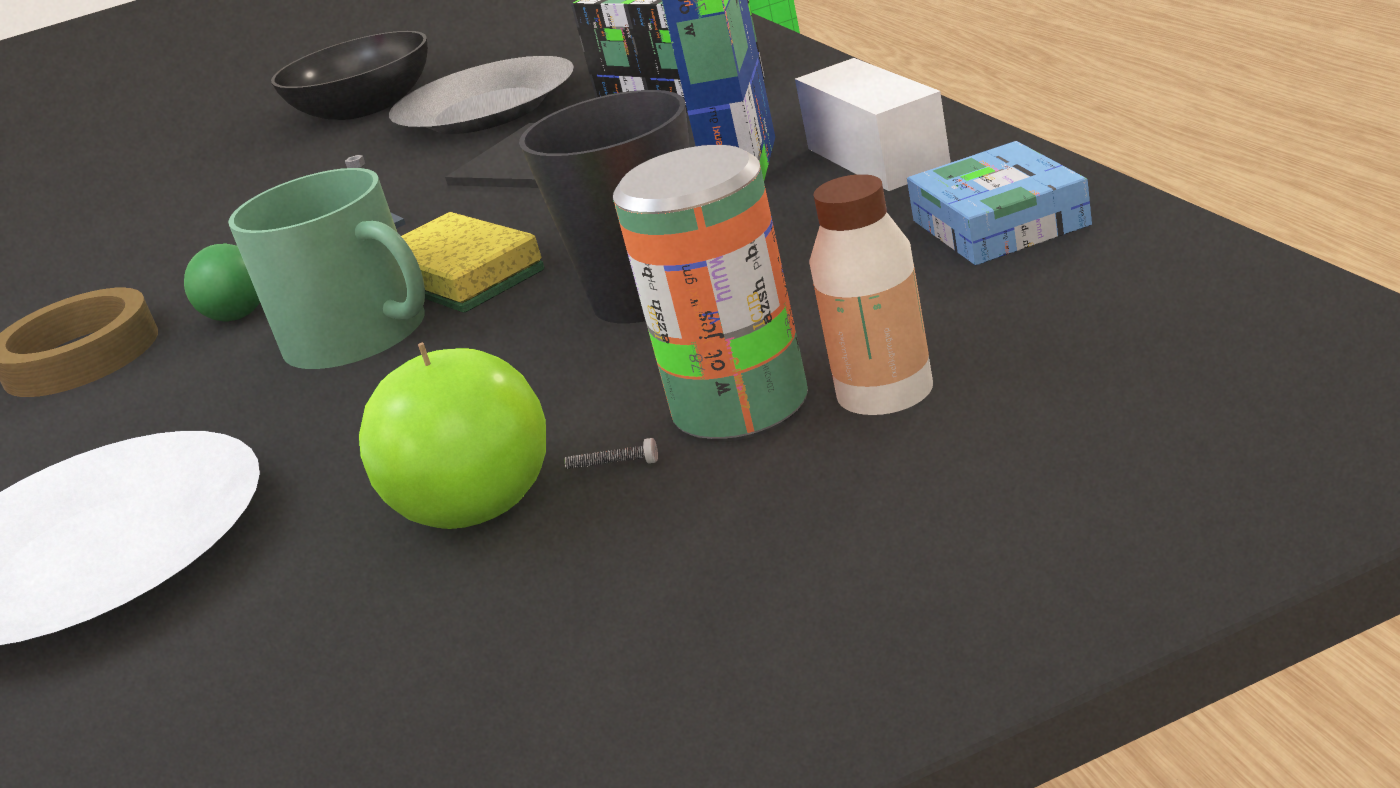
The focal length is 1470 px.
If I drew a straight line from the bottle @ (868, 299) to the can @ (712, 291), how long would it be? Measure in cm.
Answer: 6.8 cm
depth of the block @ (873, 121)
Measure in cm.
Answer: 87.1 cm
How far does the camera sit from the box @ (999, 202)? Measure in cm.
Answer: 76.9 cm
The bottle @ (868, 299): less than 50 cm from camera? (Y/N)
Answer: N
